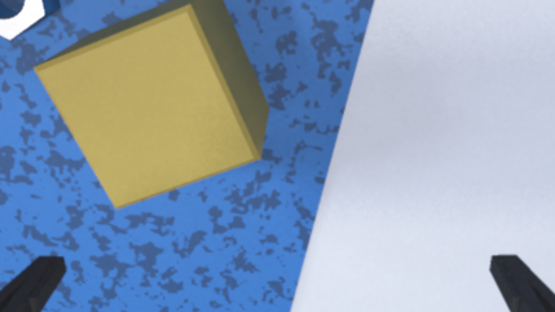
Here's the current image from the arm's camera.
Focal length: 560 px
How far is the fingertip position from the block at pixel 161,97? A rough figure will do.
4 cm
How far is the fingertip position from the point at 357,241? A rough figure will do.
5 cm
